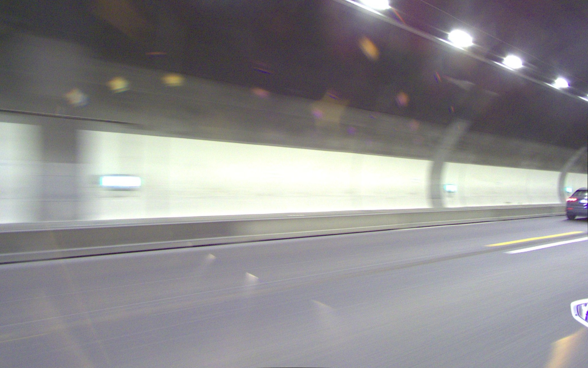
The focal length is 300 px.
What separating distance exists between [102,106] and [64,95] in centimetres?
101

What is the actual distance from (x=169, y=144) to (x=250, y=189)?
3.77 meters

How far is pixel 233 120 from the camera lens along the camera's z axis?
12.2 m

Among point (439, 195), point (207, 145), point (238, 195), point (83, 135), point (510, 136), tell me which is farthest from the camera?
point (510, 136)

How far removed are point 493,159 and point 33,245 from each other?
26.5 meters

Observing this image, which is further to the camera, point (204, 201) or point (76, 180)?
point (204, 201)

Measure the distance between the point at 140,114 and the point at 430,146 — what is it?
16.1 metres

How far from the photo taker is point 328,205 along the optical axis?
50.4ft

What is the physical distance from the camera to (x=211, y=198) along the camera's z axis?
40.8 ft

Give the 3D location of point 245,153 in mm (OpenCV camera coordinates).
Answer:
(-2208, -1378, 13093)

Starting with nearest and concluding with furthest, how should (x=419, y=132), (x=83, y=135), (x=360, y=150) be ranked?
(x=83, y=135)
(x=360, y=150)
(x=419, y=132)

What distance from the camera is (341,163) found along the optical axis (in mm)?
15883

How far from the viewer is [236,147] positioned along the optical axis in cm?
1284

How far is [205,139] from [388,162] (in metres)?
10.5

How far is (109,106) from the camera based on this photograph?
32.9 ft

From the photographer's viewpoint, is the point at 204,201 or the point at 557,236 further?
the point at 204,201

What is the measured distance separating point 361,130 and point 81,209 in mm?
12376

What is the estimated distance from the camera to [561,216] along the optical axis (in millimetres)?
14539

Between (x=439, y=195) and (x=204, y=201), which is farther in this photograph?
(x=439, y=195)

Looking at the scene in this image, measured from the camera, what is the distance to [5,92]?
8725mm

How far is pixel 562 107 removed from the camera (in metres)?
21.1

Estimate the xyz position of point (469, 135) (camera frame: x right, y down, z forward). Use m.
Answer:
(11.41, -3.19, 19.80)

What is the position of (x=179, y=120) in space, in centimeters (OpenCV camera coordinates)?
(-439, -236, 1129)
